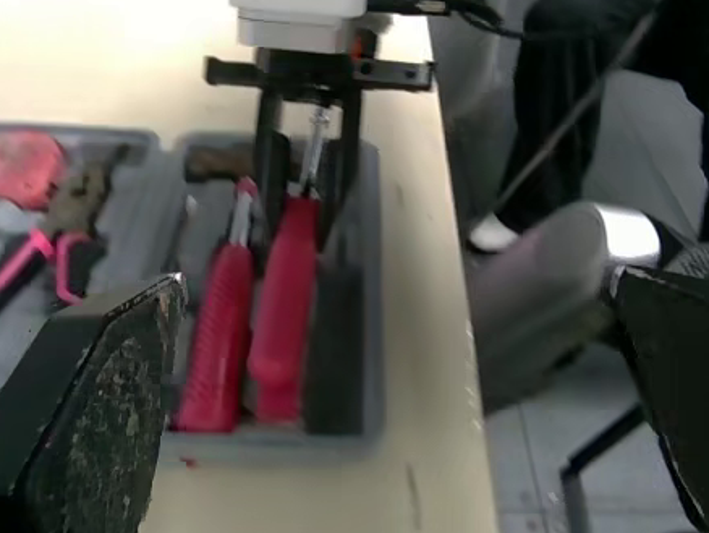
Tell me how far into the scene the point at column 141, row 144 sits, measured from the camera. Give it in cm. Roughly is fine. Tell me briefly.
Approximately 36 cm.
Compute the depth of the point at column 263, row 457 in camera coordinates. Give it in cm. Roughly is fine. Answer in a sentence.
I'd estimate 24 cm.
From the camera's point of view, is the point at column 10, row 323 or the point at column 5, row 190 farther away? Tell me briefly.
Farther: the point at column 5, row 190
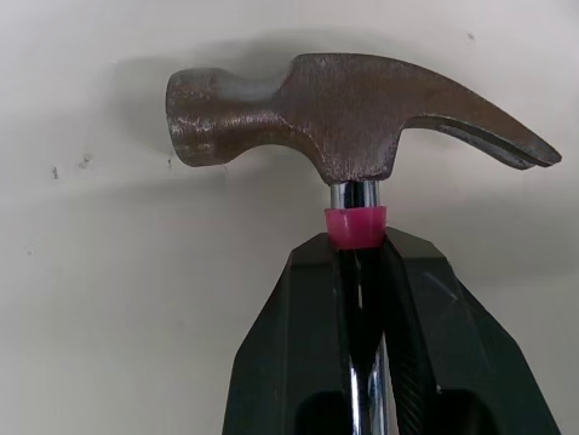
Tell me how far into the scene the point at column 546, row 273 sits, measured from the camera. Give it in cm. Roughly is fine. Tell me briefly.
Approximately 11 cm.
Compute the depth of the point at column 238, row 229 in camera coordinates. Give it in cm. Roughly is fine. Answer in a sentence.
I'd estimate 11 cm.
